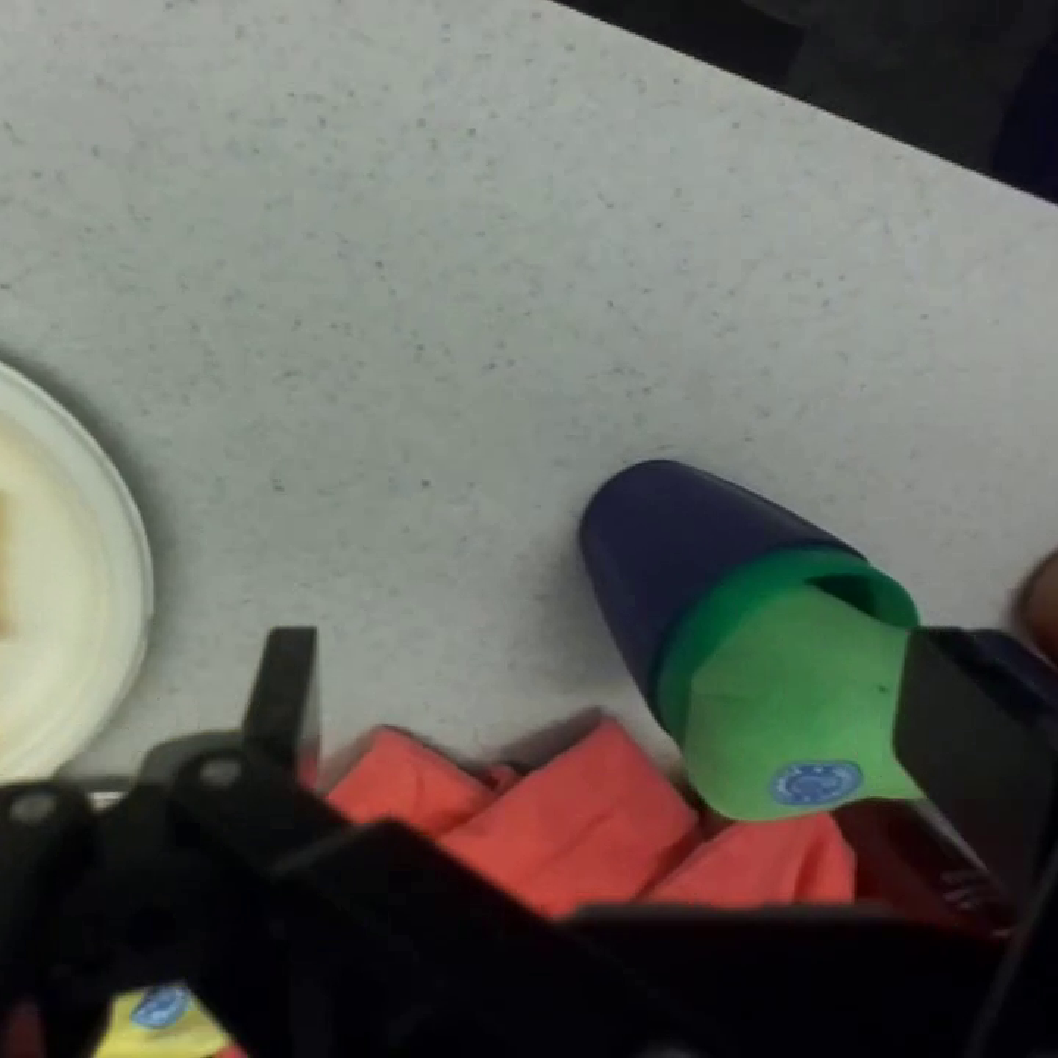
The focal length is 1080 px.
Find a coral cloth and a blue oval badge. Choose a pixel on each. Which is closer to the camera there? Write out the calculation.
Coral cloth: at (587, 835), depth: about 39.9 cm
Blue oval badge: at (816, 781), depth: about 28.5 cm
Comparison: 28.5 < 39.9
Answer: blue oval badge
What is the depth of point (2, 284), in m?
0.29
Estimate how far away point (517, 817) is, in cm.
39.0
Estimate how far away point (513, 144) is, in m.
0.31
